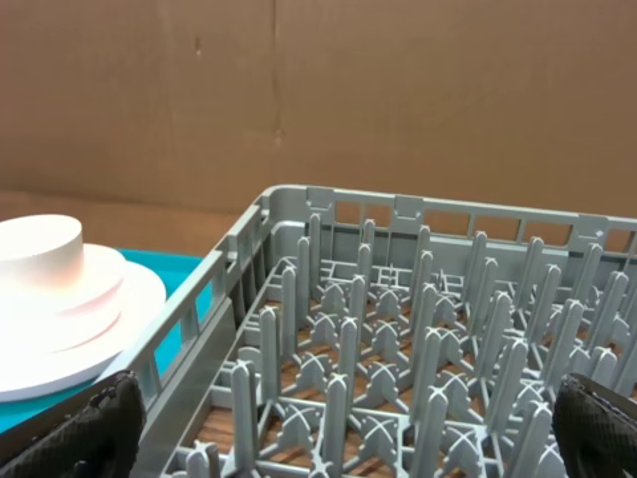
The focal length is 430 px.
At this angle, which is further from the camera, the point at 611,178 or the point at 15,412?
the point at 611,178

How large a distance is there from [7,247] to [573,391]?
38.9cm

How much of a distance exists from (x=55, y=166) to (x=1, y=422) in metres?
0.48

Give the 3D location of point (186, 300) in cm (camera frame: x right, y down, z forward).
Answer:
(-8.3, 3.9, 28.0)

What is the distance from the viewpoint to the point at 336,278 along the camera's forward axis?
1.561 ft

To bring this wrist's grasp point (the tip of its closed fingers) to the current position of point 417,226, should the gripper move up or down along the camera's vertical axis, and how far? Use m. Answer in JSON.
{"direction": "up", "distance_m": 0.048}

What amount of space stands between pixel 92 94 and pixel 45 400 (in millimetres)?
448

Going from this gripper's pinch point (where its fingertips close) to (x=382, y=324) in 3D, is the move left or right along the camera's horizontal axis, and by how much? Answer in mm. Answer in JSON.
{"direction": "right", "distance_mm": 52}

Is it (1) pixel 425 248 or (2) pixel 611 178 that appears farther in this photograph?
(2) pixel 611 178

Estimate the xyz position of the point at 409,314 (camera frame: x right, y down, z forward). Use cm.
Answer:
(9.3, 7.6, 43.4)

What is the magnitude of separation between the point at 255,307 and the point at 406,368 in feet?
0.50

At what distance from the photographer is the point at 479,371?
1.089ft

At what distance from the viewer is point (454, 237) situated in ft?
1.46

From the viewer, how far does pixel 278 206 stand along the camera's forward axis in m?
0.47

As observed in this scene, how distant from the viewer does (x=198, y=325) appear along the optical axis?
298mm

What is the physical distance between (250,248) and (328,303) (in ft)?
0.30

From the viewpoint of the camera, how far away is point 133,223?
24.16 inches

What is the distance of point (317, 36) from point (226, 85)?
0.14 metres

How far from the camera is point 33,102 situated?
63.8cm

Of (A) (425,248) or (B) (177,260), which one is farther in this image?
(B) (177,260)

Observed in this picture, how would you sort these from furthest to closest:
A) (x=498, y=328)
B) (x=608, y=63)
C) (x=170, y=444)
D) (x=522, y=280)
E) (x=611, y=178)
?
(x=611, y=178)
(x=608, y=63)
(x=522, y=280)
(x=498, y=328)
(x=170, y=444)

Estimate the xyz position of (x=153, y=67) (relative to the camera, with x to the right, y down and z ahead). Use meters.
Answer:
(-0.218, -0.228, 0.583)

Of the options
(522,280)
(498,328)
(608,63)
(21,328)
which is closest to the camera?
(498,328)

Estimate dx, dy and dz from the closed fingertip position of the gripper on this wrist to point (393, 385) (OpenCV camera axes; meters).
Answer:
(0.049, 0.071, 0.213)

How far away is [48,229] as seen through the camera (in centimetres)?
37.1

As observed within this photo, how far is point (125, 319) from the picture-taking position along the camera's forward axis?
389 mm

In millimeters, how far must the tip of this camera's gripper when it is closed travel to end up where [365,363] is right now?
279
